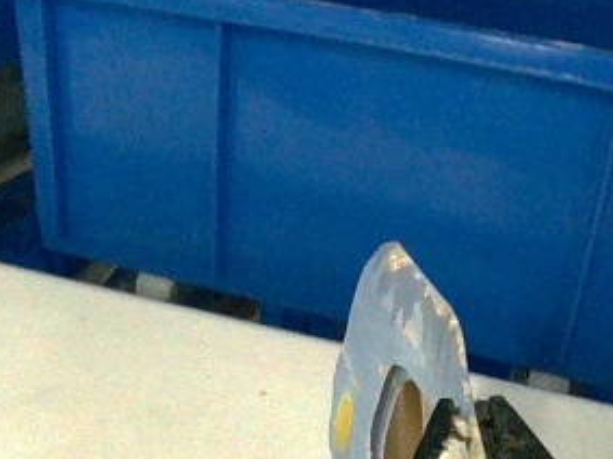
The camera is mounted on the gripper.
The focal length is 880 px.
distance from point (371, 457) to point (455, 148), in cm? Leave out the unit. 29.3
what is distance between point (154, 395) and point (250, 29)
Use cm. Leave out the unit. 17.5
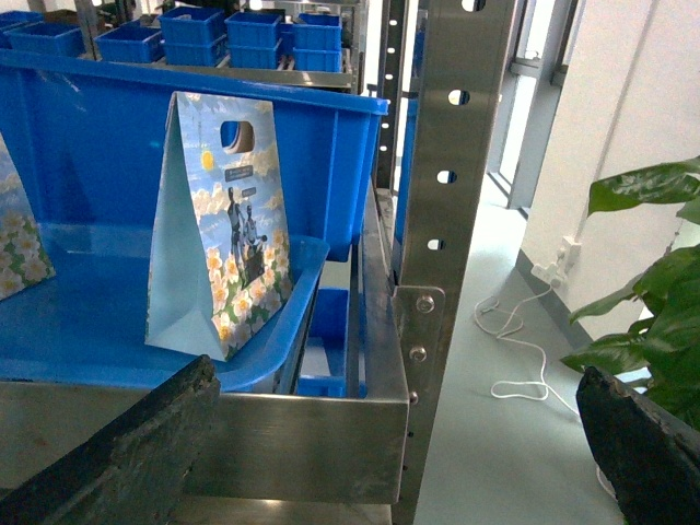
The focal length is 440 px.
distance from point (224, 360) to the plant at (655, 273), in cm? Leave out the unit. 86.6
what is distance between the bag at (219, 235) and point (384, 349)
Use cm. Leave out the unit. 12.1
